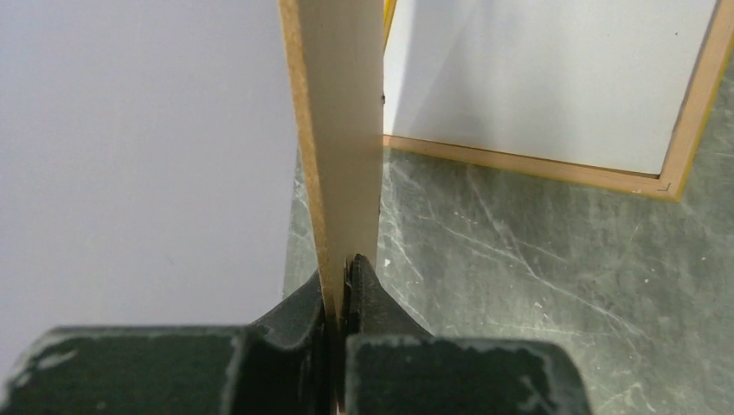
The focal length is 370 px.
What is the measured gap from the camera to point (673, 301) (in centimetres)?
31.9

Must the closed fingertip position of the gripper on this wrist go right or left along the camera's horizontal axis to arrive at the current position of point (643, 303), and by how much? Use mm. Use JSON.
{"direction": "right", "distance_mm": 257}

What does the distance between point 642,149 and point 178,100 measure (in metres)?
0.623

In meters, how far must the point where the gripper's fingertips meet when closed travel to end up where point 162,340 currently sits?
0.117

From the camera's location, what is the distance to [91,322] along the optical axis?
529 millimetres

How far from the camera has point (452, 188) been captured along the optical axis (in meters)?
0.488

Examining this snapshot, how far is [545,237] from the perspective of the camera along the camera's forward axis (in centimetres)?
39.8

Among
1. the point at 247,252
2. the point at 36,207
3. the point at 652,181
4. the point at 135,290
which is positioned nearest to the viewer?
the point at 652,181

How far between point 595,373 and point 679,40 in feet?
1.027

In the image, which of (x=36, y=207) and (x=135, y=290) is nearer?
(x=36, y=207)

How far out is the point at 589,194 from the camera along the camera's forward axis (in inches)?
14.64

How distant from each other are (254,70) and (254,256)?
0.346m

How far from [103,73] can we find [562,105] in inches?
23.60

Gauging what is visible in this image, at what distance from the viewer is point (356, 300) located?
0.091 meters

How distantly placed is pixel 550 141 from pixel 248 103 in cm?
51.5

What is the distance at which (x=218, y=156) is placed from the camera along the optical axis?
2.124 ft

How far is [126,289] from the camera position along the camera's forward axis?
1.836ft

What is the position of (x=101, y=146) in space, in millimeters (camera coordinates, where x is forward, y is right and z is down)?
(526, -376, -90)

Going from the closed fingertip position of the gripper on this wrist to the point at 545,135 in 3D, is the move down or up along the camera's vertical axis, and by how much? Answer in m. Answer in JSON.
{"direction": "up", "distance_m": 0.099}

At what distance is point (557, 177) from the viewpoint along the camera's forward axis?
0.380 metres

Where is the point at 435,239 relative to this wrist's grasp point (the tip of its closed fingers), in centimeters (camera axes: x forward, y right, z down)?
(35.0, 9.9, 2.3)

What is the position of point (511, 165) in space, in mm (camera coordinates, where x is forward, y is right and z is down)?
(416, 163, -50)

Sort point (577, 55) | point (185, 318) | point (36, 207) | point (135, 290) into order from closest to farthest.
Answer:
point (577, 55)
point (36, 207)
point (135, 290)
point (185, 318)

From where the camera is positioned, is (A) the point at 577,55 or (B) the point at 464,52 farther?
(B) the point at 464,52

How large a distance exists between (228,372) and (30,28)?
0.645m

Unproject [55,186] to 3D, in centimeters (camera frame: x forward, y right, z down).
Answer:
(49.2, -41.3, -3.2)

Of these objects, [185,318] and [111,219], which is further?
[185,318]
